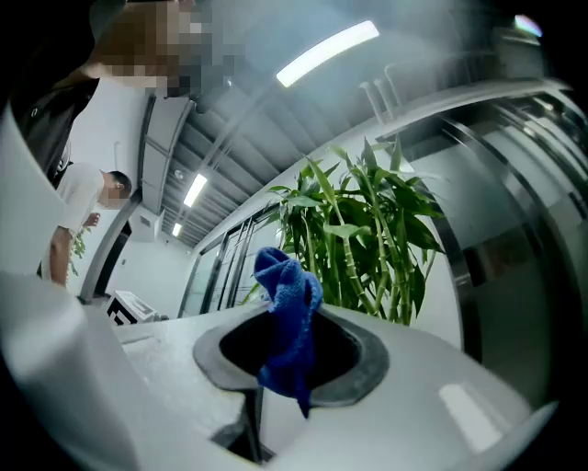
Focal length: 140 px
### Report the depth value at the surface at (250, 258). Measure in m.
1.70 metres

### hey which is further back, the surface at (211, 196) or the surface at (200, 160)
the surface at (211, 196)

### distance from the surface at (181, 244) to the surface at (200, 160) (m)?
3.81 metres

